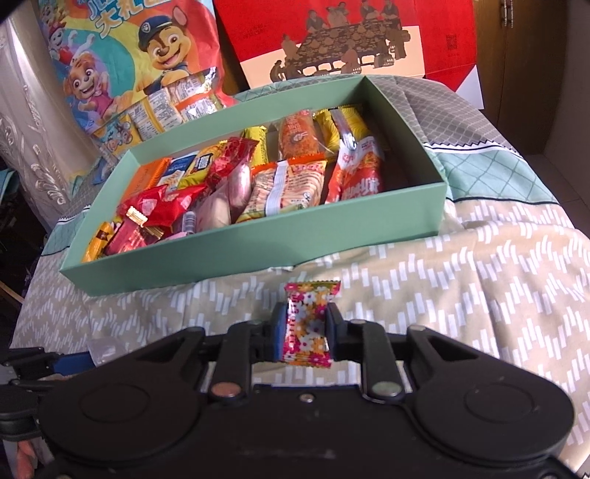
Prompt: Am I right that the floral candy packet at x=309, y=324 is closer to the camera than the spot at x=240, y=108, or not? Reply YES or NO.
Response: YES.

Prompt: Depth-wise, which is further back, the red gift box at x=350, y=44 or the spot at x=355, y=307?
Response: The red gift box at x=350, y=44.

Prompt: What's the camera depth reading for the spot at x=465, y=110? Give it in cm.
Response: Around 32.0 centimeters.

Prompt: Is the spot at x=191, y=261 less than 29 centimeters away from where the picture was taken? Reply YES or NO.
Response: YES.

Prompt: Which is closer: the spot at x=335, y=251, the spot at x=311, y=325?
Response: The spot at x=311, y=325.

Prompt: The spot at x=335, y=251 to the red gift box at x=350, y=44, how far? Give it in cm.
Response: Around 43.3 centimeters.

